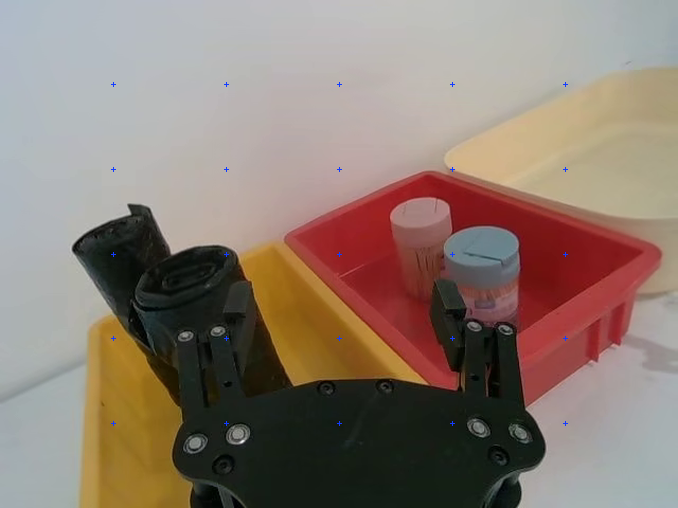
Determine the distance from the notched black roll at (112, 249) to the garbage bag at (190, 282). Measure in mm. 84 millimetres
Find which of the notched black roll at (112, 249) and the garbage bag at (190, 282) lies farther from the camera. the notched black roll
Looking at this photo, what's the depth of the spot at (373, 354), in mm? 247 millimetres
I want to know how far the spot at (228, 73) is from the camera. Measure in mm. 392 millimetres
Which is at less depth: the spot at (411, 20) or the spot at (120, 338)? the spot at (120, 338)
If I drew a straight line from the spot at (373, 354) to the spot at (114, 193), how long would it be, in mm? 293 millimetres
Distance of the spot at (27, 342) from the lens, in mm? 401 millimetres
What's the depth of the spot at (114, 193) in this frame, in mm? 387 millimetres
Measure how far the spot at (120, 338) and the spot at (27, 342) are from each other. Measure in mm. 126 millimetres
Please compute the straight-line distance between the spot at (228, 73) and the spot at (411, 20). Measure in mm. 214 millimetres
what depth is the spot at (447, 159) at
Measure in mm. 442 millimetres
